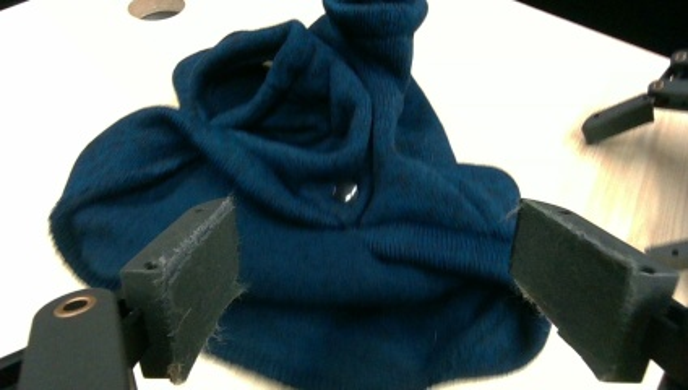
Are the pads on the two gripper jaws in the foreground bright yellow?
No, they're dark grey or black.
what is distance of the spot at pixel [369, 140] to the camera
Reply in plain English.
From the lens, the spot at pixel [369, 140] is about 171 millimeters away.
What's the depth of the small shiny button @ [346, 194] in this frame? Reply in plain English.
Measured from the camera, the small shiny button @ [346, 194] is 167 millimeters away.
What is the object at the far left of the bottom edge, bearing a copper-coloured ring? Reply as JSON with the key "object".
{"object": "part of the gripper"}
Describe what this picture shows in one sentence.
A crumpled blue knit item with a shiny button lies on a pale tabletop between the dark, worn jaws of a gripper, with part of another dark mechanism at the right edge.
